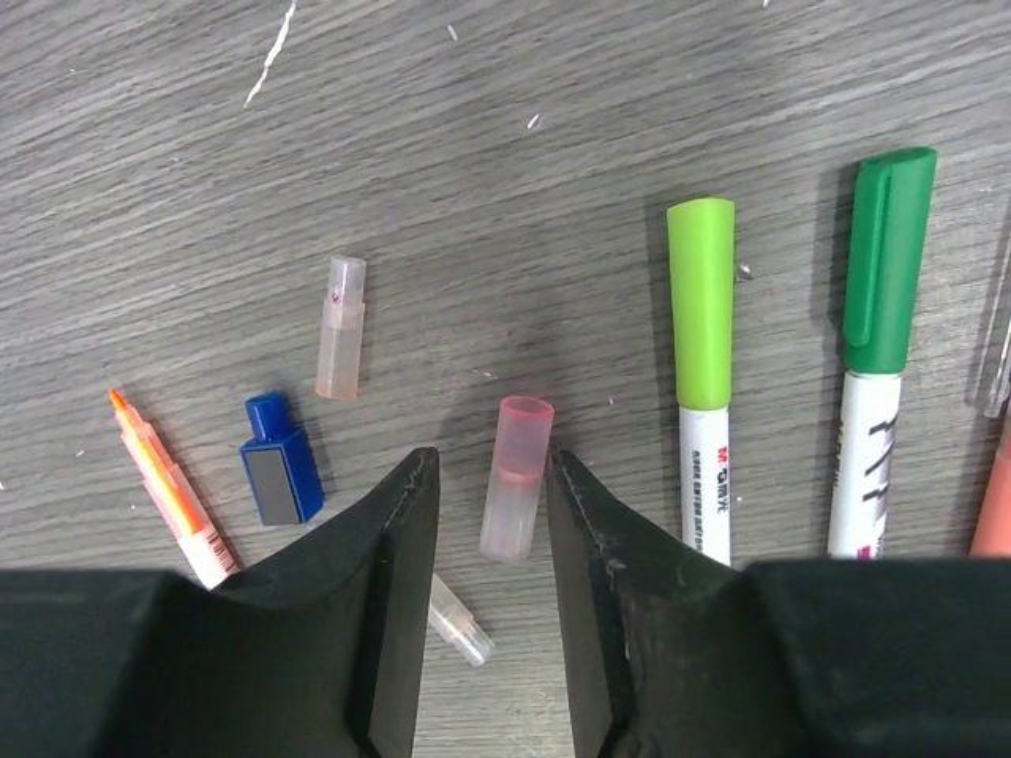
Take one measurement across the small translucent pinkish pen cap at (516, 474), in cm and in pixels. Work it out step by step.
Actual size ≈ 4.1 cm
Edge pixels: (504, 561), (528, 397)
Apparent size = √((528 - 504)² + (561 - 397)²) = 166 px
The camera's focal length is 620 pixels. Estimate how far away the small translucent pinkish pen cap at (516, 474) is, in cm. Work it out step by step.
Depth = focal length · actual size / apparent size = 620 · 4.1 / 166 = 15.3 cm
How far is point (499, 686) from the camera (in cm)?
17.4
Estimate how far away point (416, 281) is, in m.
0.145
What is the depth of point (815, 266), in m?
0.126
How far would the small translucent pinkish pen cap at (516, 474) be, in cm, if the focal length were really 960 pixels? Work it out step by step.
Depth = focal length · actual size / apparent size = 960 · 4.1 / 166 = 23.7 cm
